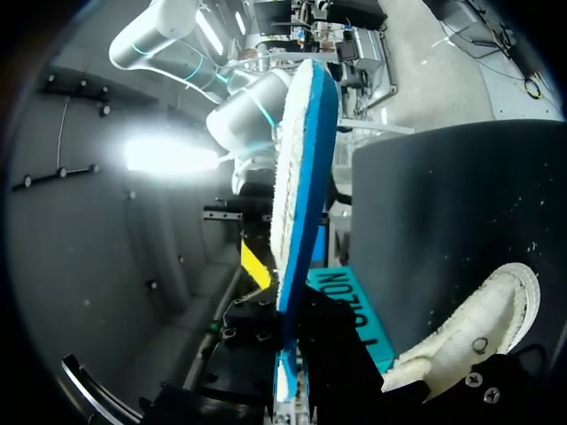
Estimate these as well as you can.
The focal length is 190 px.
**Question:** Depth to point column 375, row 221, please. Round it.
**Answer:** The z-distance from the camera to point column 375, row 221 is 43 centimeters.

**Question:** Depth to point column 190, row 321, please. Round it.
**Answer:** The z-distance from the camera to point column 190, row 321 is 271 centimeters.

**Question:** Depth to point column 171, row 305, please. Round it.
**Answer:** The z-distance from the camera to point column 171, row 305 is 269 centimeters.

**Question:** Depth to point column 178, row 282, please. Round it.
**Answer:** The z-distance from the camera to point column 178, row 282 is 300 centimeters.

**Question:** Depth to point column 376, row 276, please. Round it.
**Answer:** The z-distance from the camera to point column 376, row 276 is 41 centimeters.

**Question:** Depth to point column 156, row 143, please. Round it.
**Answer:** The z-distance from the camera to point column 156, row 143 is 155 centimeters.

